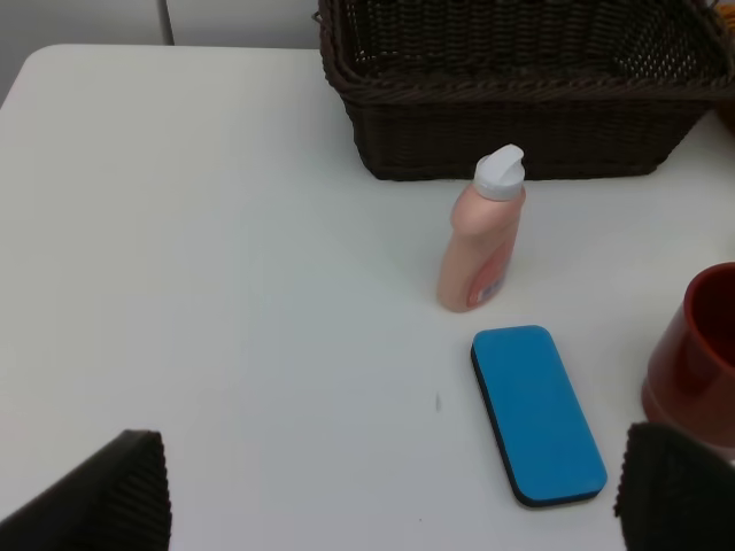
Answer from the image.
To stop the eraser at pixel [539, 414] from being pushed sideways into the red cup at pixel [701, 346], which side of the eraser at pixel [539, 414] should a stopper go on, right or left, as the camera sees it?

right

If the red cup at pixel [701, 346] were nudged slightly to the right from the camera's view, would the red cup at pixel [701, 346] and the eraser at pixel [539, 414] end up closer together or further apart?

further apart

